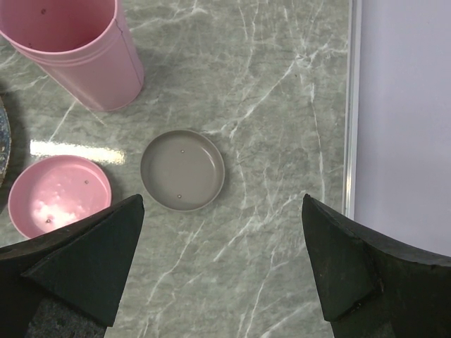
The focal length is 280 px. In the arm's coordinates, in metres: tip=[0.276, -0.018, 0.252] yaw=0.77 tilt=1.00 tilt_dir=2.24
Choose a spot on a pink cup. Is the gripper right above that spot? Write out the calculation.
Pink cup: at (79, 40)
Where the gripper would land: (203, 200)
Gap right in the picture: about -0.169 m
Gap up in the picture: about 0.213 m
Picture right, in the arm's axes = (cos(yaw), sin(yaw)) = (cos(0.77), sin(0.77)) = (0.718, 0.696)
Picture up, in the arm's axes = (-sin(yaw), cos(yaw)) = (-0.696, 0.718)
Move = gap right * picture right + gap up * picture up = -0.169 * (0.718, 0.696) + 0.213 * (-0.696, 0.718) = (-0.270, 0.035) m
Goal = tip + move = (0.276, -0.018) + (-0.270, 0.035) = (0.006, 0.017) m
Distance to move = sqrt((-0.270)^2 + 0.035^2) = 0.272 m
Lined up (within 0.02 m)? 0.272 >= 0.02, so no
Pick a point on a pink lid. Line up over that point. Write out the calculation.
Pink lid: at (63, 189)
Where the gripper would land: (203, 200)
Gap right in the picture: about -0.181 m
Gap up in the picture: about 0.013 m
Picture right, in the arm's axes = (cos(yaw), sin(yaw)) = (cos(0.77), sin(0.77)) = (0.718, 0.696)
Picture up, in the arm's axes = (-sin(yaw), cos(yaw)) = (-0.696, 0.718)
Move = gap right * picture right + gap up * picture up = -0.181 * (0.718, 0.696) + 0.013 * (-0.696, 0.718) = (-0.139, -0.117) m
Goal = tip + move = (0.276, -0.018) + (-0.139, -0.117) = (0.137, -0.135) m
Distance to move = sqrt((-0.139)^2 + (-0.117)^2) = 0.182 m
Already lined up (within 0.02 m)? 0.182 >= 0.02, so no
